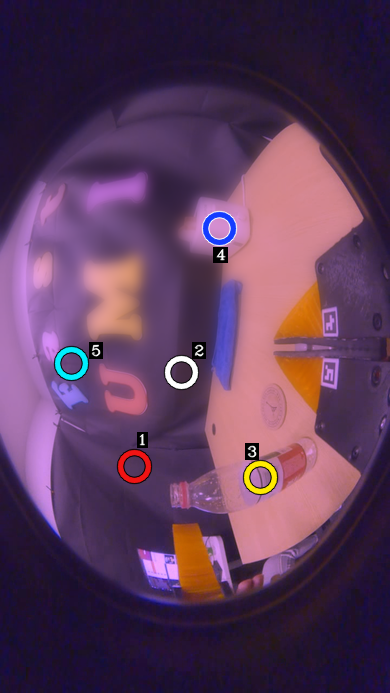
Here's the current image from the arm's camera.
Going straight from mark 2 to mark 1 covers 81.5 centimetres.
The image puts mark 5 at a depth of 70.8 centimetres.
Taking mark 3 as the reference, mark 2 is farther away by 63.9 centimetres.
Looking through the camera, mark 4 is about 35.7 centimetres away.
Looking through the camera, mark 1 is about 85.9 centimetres away.
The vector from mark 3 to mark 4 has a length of 48.8 centimetres.
